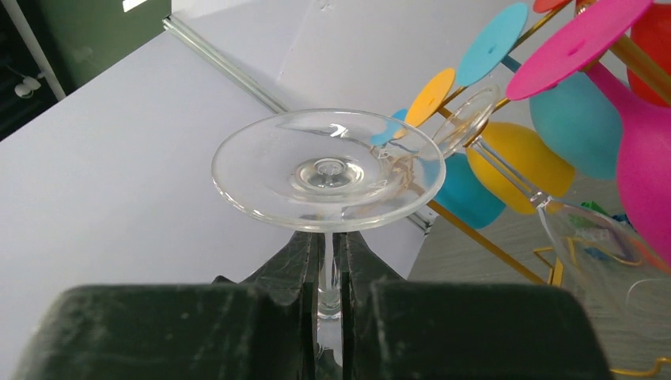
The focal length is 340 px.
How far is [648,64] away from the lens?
20.3cm

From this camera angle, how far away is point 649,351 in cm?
35.7

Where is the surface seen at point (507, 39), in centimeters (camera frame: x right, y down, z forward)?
(13.1, -11.7, 26.2)

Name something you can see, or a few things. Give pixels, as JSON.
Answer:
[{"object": "wine glass rack", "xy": [506, 256]}]

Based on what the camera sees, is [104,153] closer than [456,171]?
No

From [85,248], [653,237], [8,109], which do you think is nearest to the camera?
[653,237]

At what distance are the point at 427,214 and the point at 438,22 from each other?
23.11 inches

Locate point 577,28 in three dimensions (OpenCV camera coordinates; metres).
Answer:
(0.127, -0.087, 0.180)

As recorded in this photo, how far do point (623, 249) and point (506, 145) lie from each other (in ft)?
0.476

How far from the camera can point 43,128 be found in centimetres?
72.9

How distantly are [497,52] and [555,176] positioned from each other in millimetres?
152

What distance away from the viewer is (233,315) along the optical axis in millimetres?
37

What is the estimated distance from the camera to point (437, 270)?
2.648 ft

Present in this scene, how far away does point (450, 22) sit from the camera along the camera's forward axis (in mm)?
584

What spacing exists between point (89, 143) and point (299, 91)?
1.645 ft

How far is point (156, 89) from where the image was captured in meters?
0.858

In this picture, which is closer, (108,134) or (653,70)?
(653,70)

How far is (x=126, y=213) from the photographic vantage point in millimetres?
748
